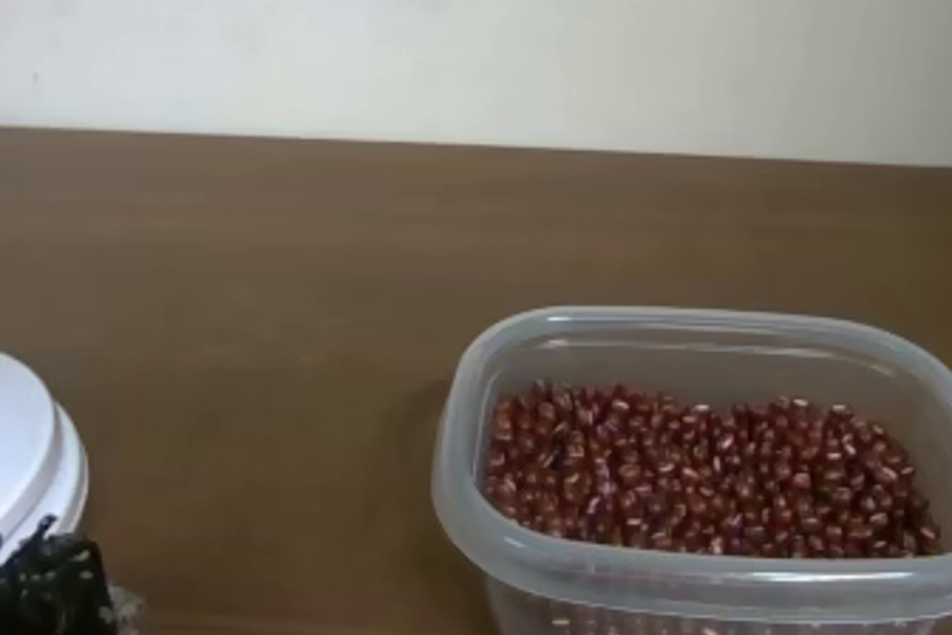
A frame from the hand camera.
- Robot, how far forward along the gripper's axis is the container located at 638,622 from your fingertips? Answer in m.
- About 0.108 m.
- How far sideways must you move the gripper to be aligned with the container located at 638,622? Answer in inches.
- 0.7 in right.
